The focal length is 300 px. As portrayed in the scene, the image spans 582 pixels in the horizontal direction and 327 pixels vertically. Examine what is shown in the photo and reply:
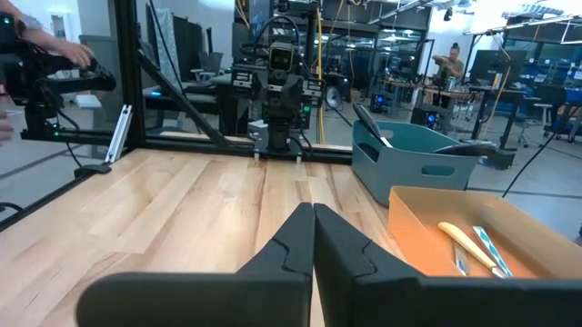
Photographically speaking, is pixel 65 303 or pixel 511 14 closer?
pixel 65 303

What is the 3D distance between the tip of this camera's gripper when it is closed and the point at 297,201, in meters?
0.44

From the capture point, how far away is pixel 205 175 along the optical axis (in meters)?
0.62

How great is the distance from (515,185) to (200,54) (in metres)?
5.06

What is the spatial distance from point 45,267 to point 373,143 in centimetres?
64.3

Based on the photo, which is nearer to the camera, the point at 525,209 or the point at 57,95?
the point at 57,95

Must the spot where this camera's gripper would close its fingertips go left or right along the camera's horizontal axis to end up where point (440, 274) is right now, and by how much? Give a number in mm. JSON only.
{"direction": "right", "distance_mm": 158}

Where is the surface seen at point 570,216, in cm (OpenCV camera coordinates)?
(253.8, 46.2, 262.6)

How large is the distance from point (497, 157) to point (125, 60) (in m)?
4.45

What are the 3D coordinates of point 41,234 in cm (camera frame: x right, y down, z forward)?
(-32.5, 9.2, 38.5)

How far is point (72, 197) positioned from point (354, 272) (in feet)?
1.84

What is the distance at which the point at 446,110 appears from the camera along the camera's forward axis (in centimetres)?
494.0

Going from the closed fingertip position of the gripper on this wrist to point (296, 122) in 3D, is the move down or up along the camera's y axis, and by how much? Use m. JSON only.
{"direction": "up", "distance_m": 0.128}

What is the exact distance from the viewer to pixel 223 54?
537.1 cm

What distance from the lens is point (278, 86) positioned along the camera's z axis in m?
0.57

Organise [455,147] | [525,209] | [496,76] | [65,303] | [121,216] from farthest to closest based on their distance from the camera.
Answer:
[496,76]
[525,209]
[455,147]
[121,216]
[65,303]

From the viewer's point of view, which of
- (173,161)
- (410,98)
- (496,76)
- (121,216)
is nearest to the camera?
(121,216)

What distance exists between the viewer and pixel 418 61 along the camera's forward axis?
5.60 m

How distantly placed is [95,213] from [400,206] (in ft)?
1.50

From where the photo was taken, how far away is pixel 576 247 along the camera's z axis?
1.165 ft

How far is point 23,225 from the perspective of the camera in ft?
1.31

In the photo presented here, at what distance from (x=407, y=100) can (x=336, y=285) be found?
6670 millimetres

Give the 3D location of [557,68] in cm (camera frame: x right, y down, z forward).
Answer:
(447.7, -160.7, 485.0)

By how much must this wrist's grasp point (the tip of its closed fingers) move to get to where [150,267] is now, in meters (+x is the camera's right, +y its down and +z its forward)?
(-0.173, 0.102, 0.236)

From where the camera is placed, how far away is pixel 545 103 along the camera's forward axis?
485.3cm

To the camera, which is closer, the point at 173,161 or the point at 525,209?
the point at 173,161

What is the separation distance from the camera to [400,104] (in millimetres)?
6230
